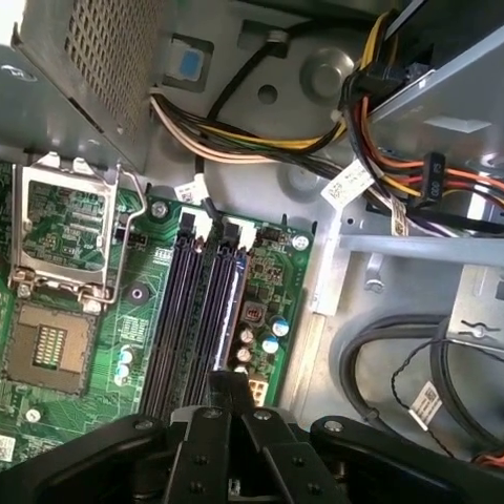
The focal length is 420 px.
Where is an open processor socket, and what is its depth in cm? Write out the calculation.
Pixel: (61, 345)
Edges: (11, 341), (90, 356)
Apparent size = √((90 − 11)² + (356 − 341)²) = 80 px
Real size ≈ 4.1 cm
Distance = focal length × real size / apparent size = 420 × 4.1 / 80 = 21.5 cm
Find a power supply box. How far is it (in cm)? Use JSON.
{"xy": [114, 51], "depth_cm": 11.9}
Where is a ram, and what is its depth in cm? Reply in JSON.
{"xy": [231, 303], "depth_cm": 18.8}
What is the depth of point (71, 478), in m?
0.086
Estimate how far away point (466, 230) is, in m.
0.201
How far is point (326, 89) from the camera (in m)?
0.216
